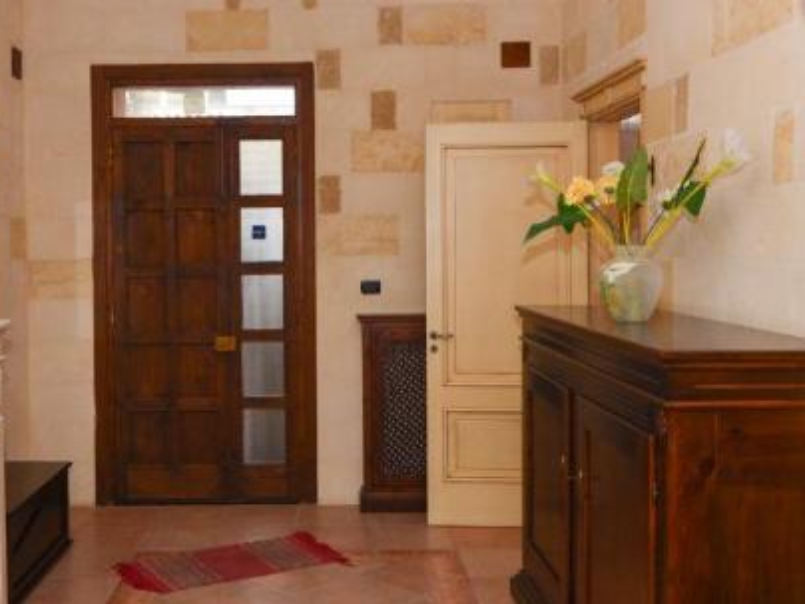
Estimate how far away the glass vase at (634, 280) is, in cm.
302.8
